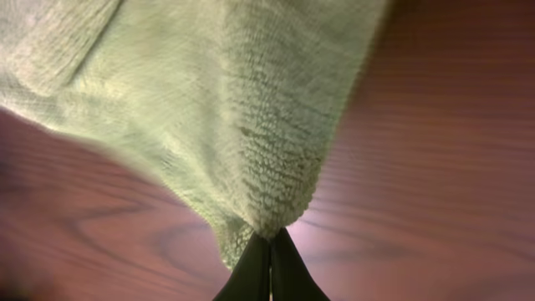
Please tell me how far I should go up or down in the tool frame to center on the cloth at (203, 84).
Up: 3.9 centimeters.
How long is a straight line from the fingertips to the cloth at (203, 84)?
10.9 centimeters.
